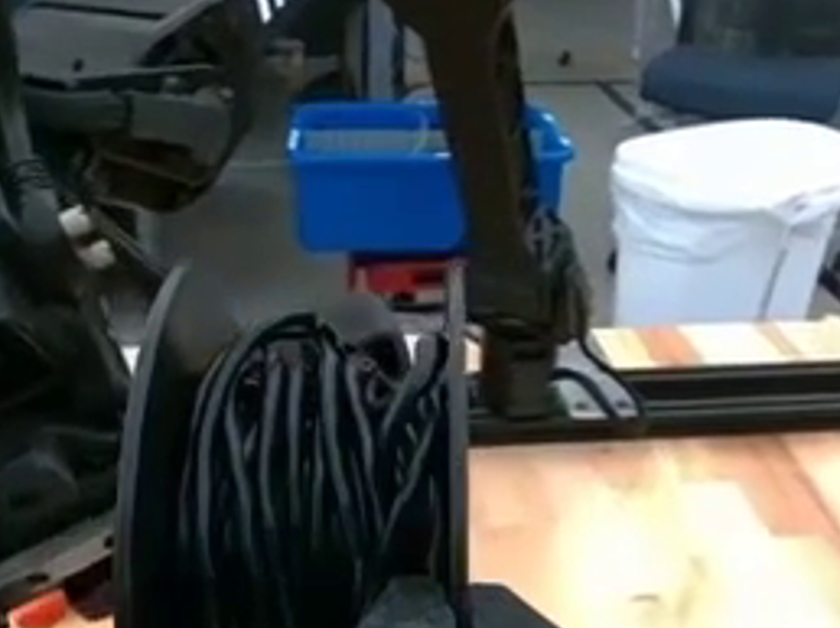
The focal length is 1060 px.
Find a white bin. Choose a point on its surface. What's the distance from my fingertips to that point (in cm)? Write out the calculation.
Where the fingertips would meet: at (459, 621), depth ≈ 10.9 cm
White bin: at (730, 190), depth ≈ 177.3 cm
Forward = object depth − fingertip depth = 177.3 − 10.9 = 166.4 cm
Right of the fingertips ≈ 62.1 cm
Down from the fingertips ≈ -44.3 cm
Total distance = √(forward² + right² + down²) = √(166.4² + 62.1² + (-44.3)²) = 183.1 cm
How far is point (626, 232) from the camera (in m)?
1.92
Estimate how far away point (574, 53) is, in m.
5.09
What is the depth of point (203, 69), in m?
0.34
